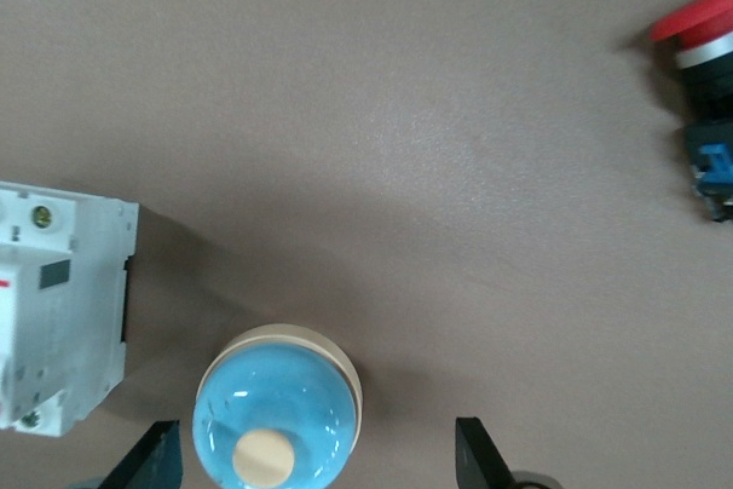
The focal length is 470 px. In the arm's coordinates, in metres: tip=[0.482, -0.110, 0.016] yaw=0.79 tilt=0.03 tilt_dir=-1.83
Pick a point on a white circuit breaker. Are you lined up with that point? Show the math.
White circuit breaker: at (44, 252)
Going straight down, the gripper lands at: (317, 427)
Offset right in the picture: about -0.077 m
Offset up in the picture: about 0.065 m
Picture right, in the arm's axes = (cos(yaw), sin(yaw)) = (cos(0.79), sin(0.79)) = (0.704, 0.710)
Picture up, in the arm's axes = (-sin(yaw), cos(yaw)) = (-0.710, 0.704)
Move = offset right * picture right + offset up * picture up = -0.077 * (0.704, 0.710) + 0.065 * (-0.710, 0.704) = (-0.100, -0.009) m
New position = tip + move = (0.482, -0.110) + (-0.100, -0.009) = (0.382, -0.119) m
Length of the move = sqrt((-0.100)^2 + (-0.009)^2) = 0.100 m
Lined up (within 0.02 m)? 0.100 >= 0.02, so no
